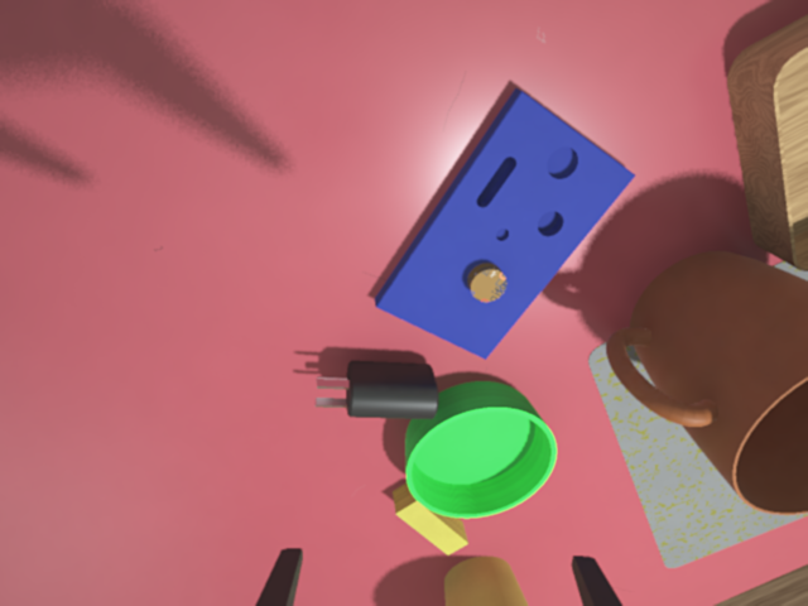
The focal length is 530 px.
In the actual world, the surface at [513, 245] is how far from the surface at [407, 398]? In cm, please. 9.6 cm.
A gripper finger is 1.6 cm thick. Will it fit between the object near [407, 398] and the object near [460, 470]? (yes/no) No.
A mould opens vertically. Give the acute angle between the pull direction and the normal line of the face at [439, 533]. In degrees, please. 0 deg.
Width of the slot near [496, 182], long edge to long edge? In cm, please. 0.7 cm.
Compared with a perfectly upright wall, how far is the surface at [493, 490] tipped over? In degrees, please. 7 deg.
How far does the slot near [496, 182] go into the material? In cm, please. 0.8 cm.
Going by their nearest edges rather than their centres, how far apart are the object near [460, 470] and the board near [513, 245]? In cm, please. 2.1 cm.
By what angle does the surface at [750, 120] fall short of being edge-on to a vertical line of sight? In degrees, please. 0 deg.
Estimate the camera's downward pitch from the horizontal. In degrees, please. 59 deg.
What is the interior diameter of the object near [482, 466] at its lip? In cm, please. 8.7 cm.
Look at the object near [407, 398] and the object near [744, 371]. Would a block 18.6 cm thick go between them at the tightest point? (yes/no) No.
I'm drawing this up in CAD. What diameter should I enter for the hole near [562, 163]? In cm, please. 1.5 cm.
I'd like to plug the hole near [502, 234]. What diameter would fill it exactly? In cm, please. 0.7 cm.
